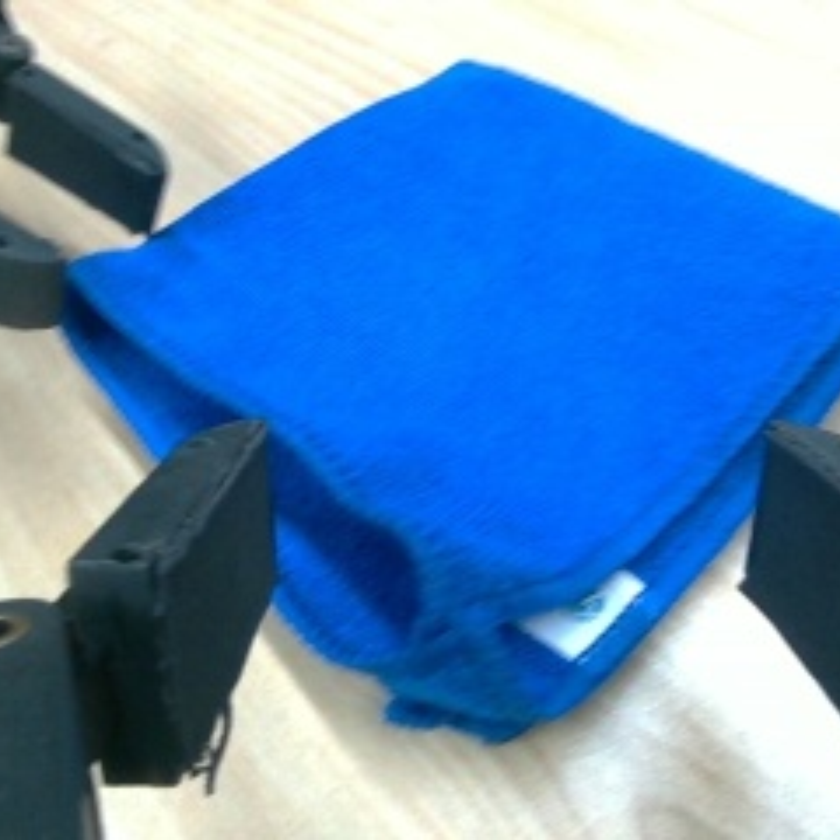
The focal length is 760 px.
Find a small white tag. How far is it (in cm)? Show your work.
Pixel: (589, 617)
Edges: (544, 642), (638, 594)
Apparent span = √((638 - 544)² + (642 - 594)²) = 106 px
Actual span ≈ 2.0 cm
Distance from the camera = focal length × actual span / apparent span = 760 × 2.0 / 106 = 14.3 cm
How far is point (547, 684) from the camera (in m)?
0.137
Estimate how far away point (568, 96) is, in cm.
21.1
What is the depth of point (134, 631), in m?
0.067
